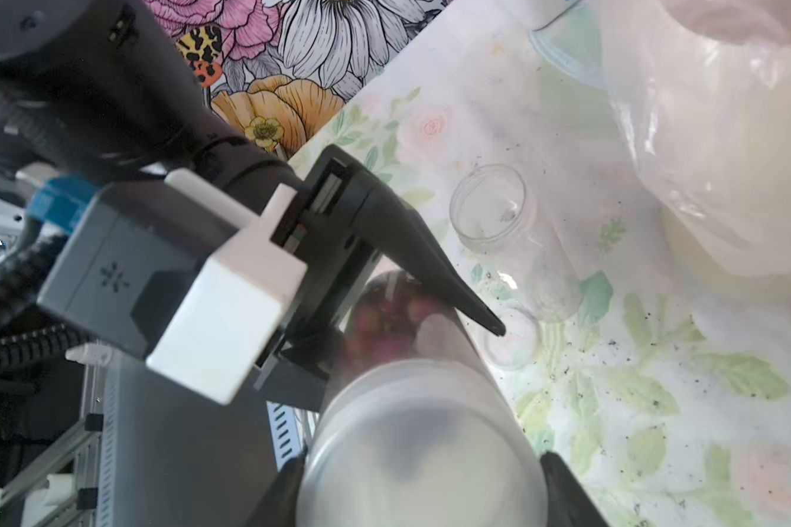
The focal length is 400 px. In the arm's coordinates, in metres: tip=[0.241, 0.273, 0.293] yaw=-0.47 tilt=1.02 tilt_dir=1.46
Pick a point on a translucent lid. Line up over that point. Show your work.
Translucent lid: at (422, 496)
Spot straight below the gripper: (420, 474)
Error right in the picture ≈ 0.009 m
Error up in the picture ≈ -0.003 m
Picture right, in the arm's axes = (cos(yaw), sin(yaw)) = (cos(-0.47), sin(-0.47)) = (0.892, -0.453)
Picture up, in the arm's axes = (-sin(yaw), cos(yaw)) = (0.453, 0.892)
Move = error right × picture right + error up × picture up = 0.009 × (0.892, -0.453) + (-0.003) × (0.453, 0.892) = (0.007, -0.007) m
Goal = tip + move = (0.241, 0.273) + (0.007, -0.007) = (0.248, 0.266) m
Distance to move = √(0.007² + (-0.007)²) = 0.010 m
Already lined up (within 0.02 m)? 0.010 < 0.02, so yes
